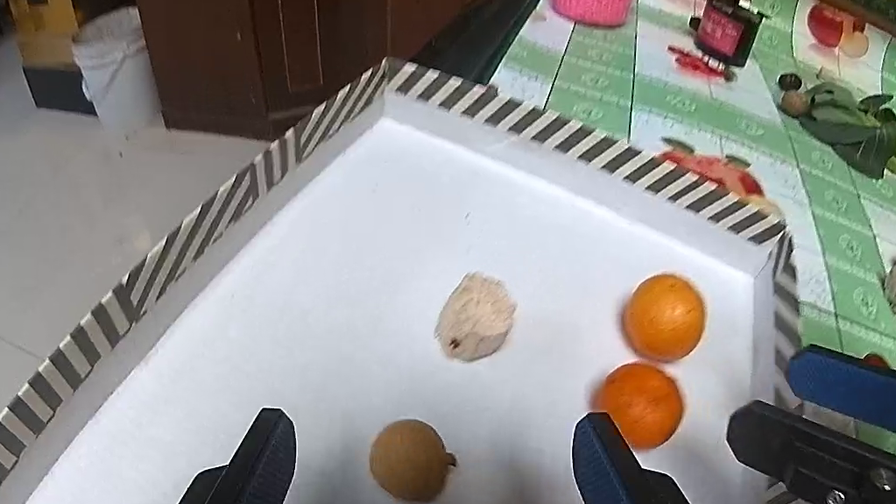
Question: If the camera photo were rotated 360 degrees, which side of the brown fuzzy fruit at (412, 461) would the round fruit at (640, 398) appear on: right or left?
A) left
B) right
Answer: B) right

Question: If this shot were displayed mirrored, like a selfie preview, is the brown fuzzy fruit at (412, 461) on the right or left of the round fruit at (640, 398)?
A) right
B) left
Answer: A) right

